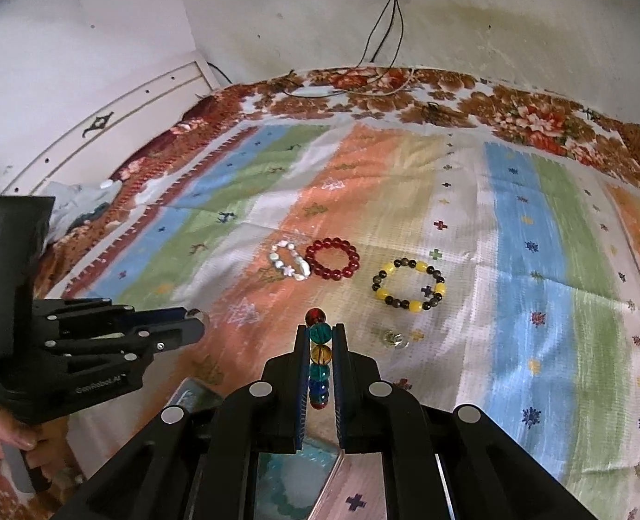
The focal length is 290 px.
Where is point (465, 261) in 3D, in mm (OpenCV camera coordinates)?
(179, 1, 320)

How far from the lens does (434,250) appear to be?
1.123ft

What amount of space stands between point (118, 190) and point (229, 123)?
414 millimetres

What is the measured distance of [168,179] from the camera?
635 millimetres

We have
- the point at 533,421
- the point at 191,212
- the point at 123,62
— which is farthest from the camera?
the point at 123,62

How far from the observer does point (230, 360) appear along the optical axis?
283 millimetres

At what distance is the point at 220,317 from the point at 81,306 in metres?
0.18

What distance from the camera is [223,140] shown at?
2.436 feet

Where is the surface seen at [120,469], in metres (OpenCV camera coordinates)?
(-0.046, 0.047, 0.039)

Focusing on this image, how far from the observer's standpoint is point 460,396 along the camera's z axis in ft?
0.70

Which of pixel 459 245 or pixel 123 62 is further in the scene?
pixel 123 62

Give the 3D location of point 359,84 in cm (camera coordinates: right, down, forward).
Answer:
(13.0, -60.1, 83.5)

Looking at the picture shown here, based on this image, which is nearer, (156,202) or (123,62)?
(156,202)

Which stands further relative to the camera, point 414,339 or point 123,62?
point 123,62

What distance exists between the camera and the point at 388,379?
0.25 metres

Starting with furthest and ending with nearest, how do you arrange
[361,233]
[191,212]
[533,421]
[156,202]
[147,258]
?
1. [156,202]
2. [191,212]
3. [147,258]
4. [361,233]
5. [533,421]

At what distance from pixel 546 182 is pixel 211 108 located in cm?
110.2

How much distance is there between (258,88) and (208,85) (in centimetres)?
32.0

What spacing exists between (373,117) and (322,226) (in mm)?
451

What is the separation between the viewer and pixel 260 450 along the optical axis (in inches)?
2.54

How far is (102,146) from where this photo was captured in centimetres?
73.5

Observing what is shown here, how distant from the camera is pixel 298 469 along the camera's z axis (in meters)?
0.19

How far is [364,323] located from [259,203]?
0.29 m
